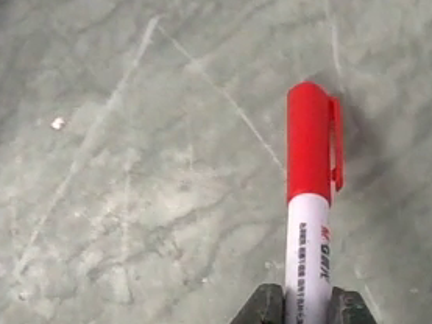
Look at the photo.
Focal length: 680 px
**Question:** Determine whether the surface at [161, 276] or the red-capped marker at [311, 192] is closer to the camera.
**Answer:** Should be the red-capped marker at [311, 192].

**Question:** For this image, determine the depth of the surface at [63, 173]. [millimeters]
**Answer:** About 229 millimeters from the camera.

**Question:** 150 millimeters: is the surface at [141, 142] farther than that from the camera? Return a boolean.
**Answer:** True

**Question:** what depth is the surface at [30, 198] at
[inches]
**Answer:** I'd estimate 9.1 inches.

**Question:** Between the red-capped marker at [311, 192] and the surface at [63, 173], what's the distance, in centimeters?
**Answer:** It comes to 9.6 centimeters.

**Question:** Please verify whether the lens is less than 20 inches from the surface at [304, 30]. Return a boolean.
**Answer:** True

